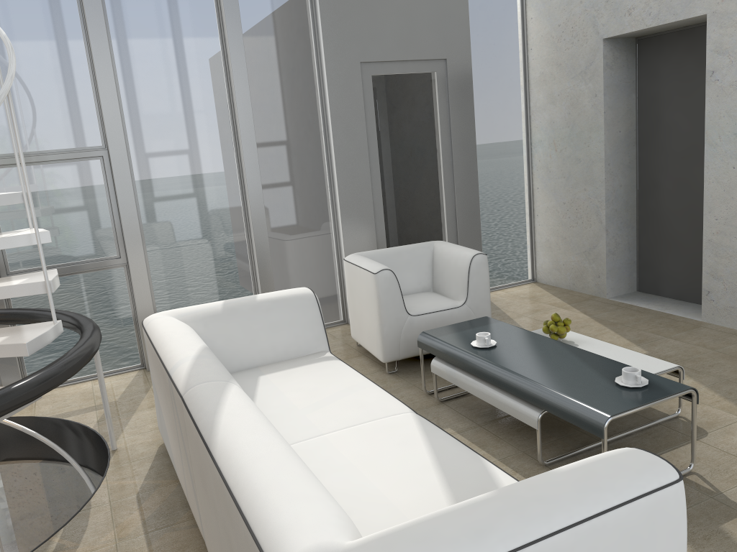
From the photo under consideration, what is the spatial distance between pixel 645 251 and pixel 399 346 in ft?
8.47

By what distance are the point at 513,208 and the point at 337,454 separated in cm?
416

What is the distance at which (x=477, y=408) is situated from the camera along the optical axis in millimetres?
3521

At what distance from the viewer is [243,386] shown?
3.11m

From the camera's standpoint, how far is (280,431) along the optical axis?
8.45ft

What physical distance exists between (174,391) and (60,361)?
27.2 inches

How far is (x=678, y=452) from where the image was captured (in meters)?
2.87

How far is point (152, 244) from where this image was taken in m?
4.65

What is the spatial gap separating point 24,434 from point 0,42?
2.50m

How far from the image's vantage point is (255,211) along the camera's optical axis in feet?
15.8

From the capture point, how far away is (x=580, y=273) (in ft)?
18.5

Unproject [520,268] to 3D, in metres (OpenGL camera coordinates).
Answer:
(1.46, 0.07, -6.14)

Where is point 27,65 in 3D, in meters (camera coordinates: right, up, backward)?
(-2.21, 1.37, -4.15)

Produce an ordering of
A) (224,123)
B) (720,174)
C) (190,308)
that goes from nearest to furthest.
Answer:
1. (190,308)
2. (720,174)
3. (224,123)

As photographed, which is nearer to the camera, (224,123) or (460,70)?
(224,123)

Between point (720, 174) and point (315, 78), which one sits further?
point (315, 78)

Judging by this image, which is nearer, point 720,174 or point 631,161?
point 720,174

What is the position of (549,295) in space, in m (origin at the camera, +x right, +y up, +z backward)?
(1.61, -0.18, -5.67)

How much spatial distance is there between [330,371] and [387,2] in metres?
3.23

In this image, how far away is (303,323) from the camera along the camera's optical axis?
3534 millimetres

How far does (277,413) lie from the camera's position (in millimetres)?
2749

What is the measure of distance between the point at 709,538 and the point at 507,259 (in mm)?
3941

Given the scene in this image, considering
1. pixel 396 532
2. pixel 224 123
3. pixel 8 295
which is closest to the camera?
pixel 396 532
